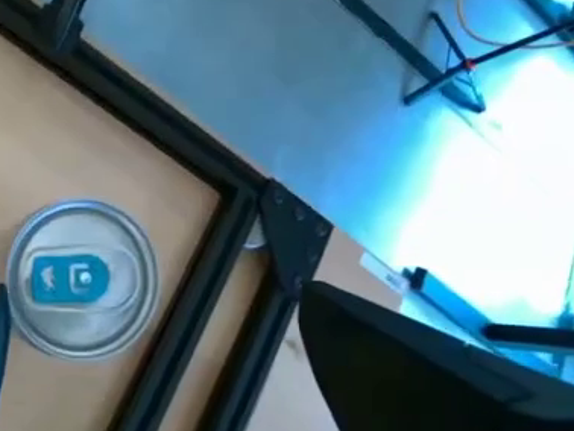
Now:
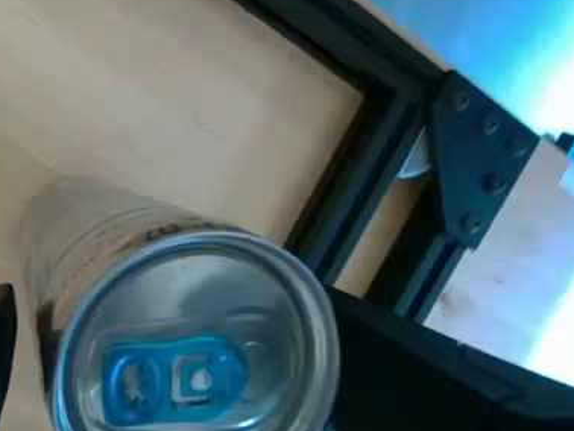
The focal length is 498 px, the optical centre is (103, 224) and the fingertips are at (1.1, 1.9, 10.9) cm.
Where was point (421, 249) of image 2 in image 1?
[266, 303]
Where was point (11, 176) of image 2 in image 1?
out of view
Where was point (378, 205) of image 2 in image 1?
[233, 268]
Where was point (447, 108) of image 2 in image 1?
[270, 201]
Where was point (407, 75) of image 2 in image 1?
[242, 179]
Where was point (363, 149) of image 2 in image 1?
[220, 230]
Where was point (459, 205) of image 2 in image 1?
[288, 268]
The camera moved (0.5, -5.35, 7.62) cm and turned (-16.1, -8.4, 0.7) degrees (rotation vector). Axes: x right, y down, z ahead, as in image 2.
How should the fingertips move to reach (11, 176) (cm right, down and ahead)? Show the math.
Same point in image 1: out of view, so can't triangulate
Estimated depth: about 20.5 cm
Right of the camera = (x - centre x) * depth / focal length = (11 - 103) * 20.5 / 498 = -3.8 cm
Down from the camera = (y - centre y) * depth / focal length = (176 - 224) * 20.5 / 498 = -2.0 cm
From the fingertips = (right, down, depth) - fingertips = (-3.8, -2.0, 20.5) - (1.1, 1.9, 10.9) = (-4.9, -3.9, 9.6) cm
Would closing now pinch that exact spot? no
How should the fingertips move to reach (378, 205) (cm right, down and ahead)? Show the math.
Same point in image 1: (233, 268)
Lens distortion: small
Corrected for the turn = (233, 268) rotated by (16.1, 8.4, -0.7) degrees = (318, 123)
Parallax in y = 123 - 205 = -82 px
Pixels from centre = 123 - 224 = -101 px
Depth = (focal length * move down - pixels from centre * move ahead) / parallax = (498 * (-5.35) - (-101) * 7.62) / (-82) = (-2664.3 - (-769.62)) / (-82) = -1894.68 / (-82) = 23.1 cm
Right of the camera = (x - centre x) * depth / focal length = (378 - 103) * 23.1 / 498 = 12.8 cm
Down from the camera = (y - centre y) * depth / focal length = (205 - 224) * 23.1 / 498 = -0.9 cm
From the fingertips = (right, down, depth) - fingertips = (12.8, -0.9, 23.1) - (1.1, 1.9, 10.9) = (11.7, -2.8, 12.2) cm
Would closing now pinch that exact spot? no
